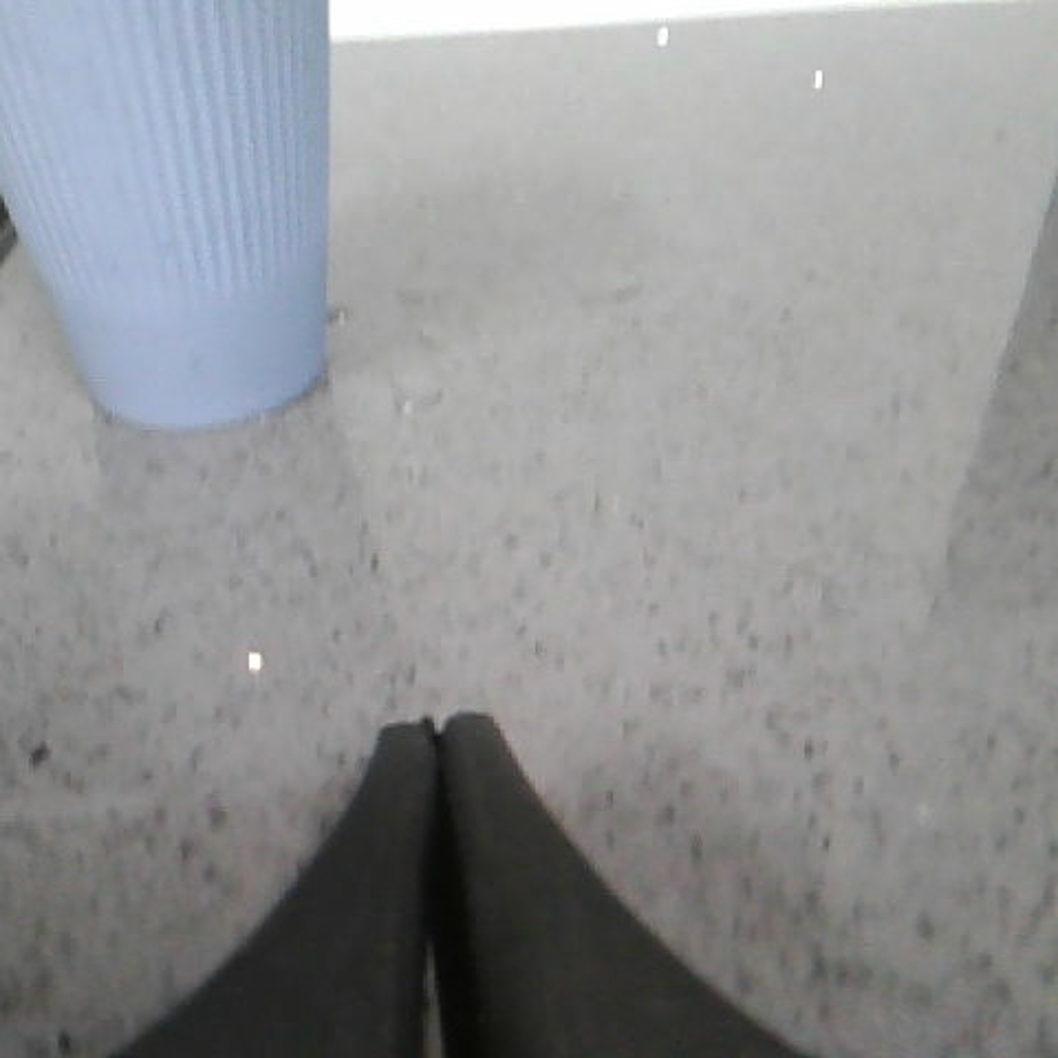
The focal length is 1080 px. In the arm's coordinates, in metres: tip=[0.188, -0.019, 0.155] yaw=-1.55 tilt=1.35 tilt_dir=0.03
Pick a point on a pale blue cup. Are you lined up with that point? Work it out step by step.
Pale blue cup: at (155, 131)
Where the gripper would land if it went straight down: (478, 981)
Gap right in the picture ~ -0.047 m
Gap up in the picture ~ 0.120 m
Picture right, in the arm's axes = (cos(yaw), sin(yaw)) = (cos(-1.55), sin(-1.55)) = (0.021, -1.000)
Picture up, in the arm's axes = (-sin(yaw), cos(yaw)) = (1.000, 0.021)
Move = gap right * picture right + gap up * picture up = -0.047 * (0.021, -1.000) + 0.120 * (1.000, 0.021) = (0.119, 0.050) m
Goal = tip + move = (0.188, -0.019) + (0.119, 0.050) = (0.307, 0.031) m
Length of the move = sqrt(0.119**2 + 0.050**2) = 0.129 m
Lined up (within 0.02 m)? 0.129 >= 0.02, so no
